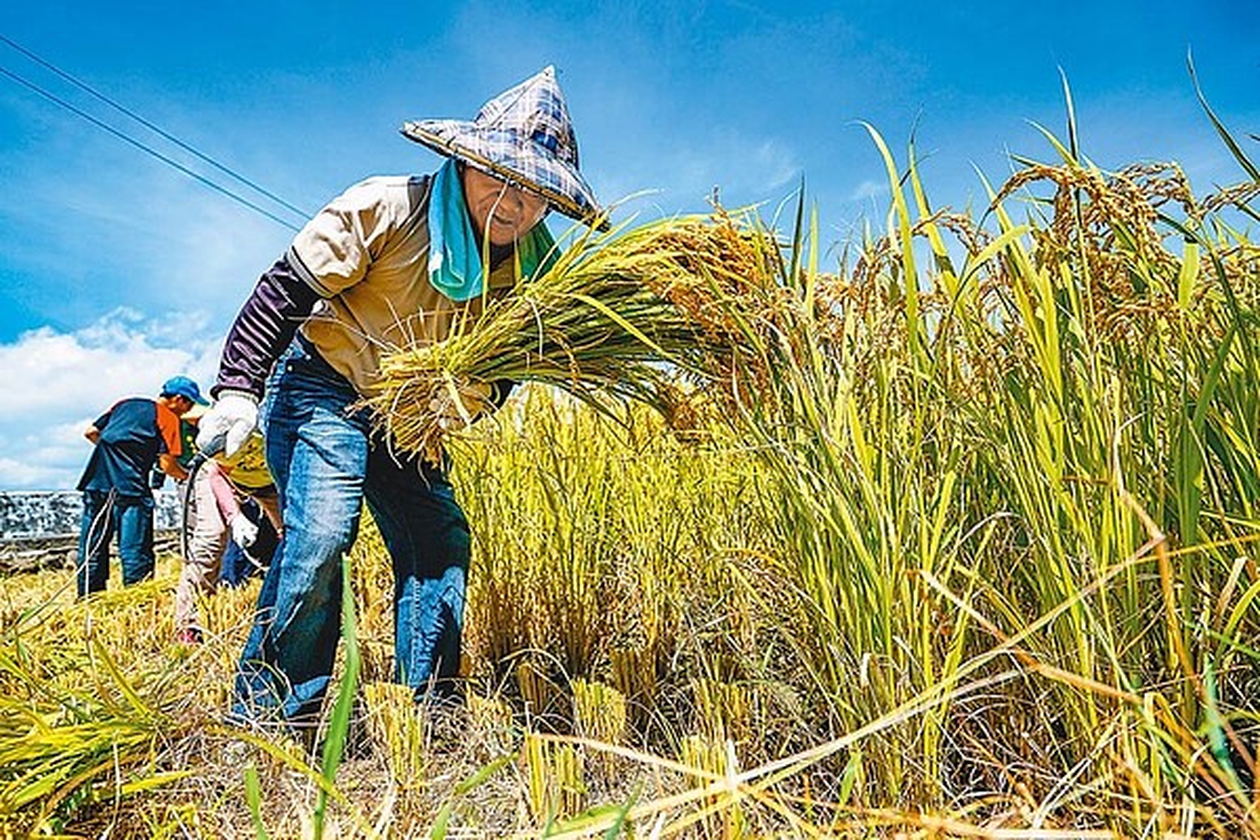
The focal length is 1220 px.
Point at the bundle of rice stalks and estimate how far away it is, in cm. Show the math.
Position in the image: (603, 328)
Endpoints: (372, 400), (775, 274)
Span in the image = √((775 - 372)² + (400 - 274)²) = 422 px
Real span ≈ 75.5 cm
Depth = focal length · real span / span in the image = 1220 · 75.5 / 422 = 218.3 cm
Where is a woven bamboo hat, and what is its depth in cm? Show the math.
Position in the image: (521, 145)
Endpoints: (406, 122), (603, 211)
Span in the image = √((603 - 406)² + (211 - 122)²) = 216 px
Real span ≈ 44.6 cm
Depth = focal length · real span / span in the image = 1220 · 44.6 / 216 = 251.9 cm
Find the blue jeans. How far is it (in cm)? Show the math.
Position in the image: (326, 532)
Endpoints: (318, 717), (322, 360)
Span in the image = √((322 - 318)² + (717 - 360)²) = 357 px
Real span ≈ 75.0 cm
Depth = focal length · real span / span in the image = 1220 · 75.0 / 357 = 256.3 cm
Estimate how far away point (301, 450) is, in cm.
253.8
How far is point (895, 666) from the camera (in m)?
1.792
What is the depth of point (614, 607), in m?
2.986
